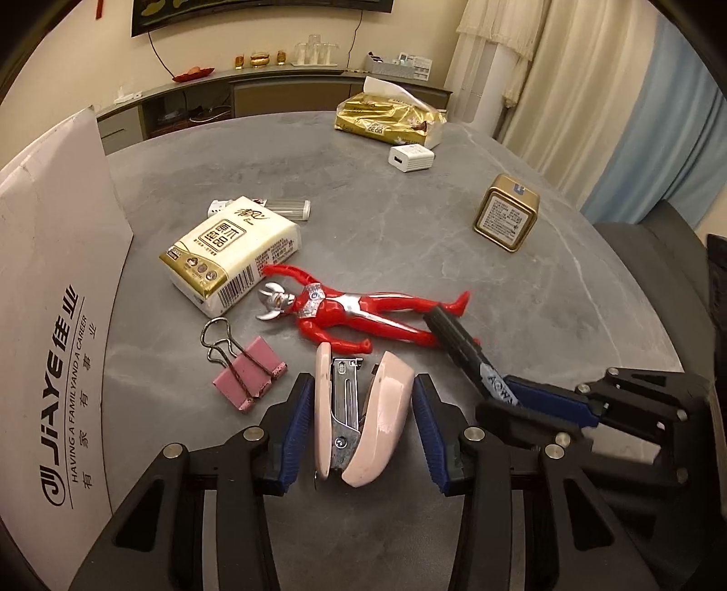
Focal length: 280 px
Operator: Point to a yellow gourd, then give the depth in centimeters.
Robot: Not found
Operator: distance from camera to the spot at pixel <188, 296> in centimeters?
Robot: 14.0
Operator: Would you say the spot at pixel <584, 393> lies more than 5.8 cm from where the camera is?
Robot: Yes
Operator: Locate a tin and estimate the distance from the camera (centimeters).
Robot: <507, 218>, 20.0 cm
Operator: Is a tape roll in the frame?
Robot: No
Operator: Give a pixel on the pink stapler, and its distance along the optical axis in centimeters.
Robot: <368, 409>, 10.3 cm
